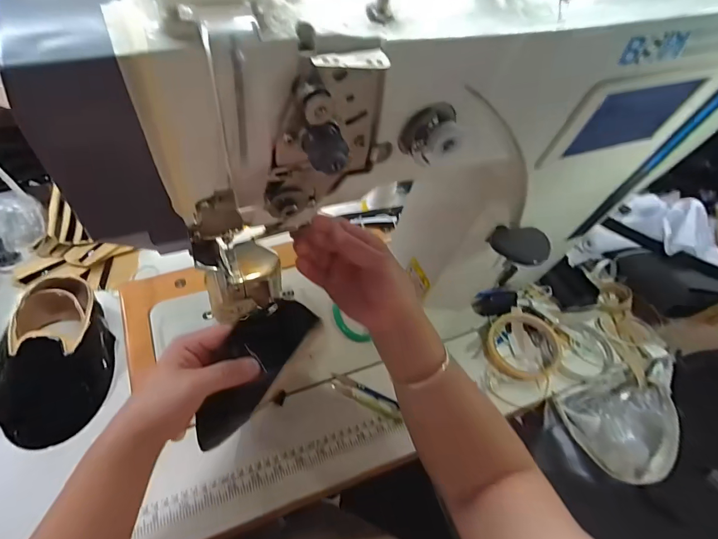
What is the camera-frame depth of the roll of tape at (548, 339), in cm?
53.5
